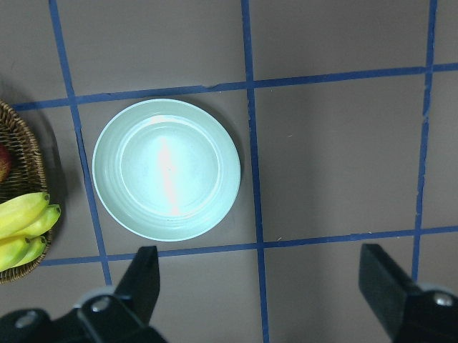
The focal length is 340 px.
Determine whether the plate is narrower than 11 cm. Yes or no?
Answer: No.
